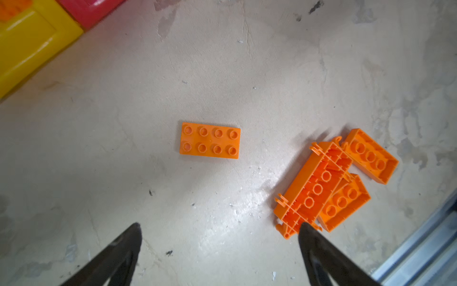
**Please, the length of the orange brick at (205, 140) in m? Number only.**
0.063

**Calculate the distance from the orange brick at (205, 140) to the yellow bin at (37, 32). Use m. Number only.**
0.163

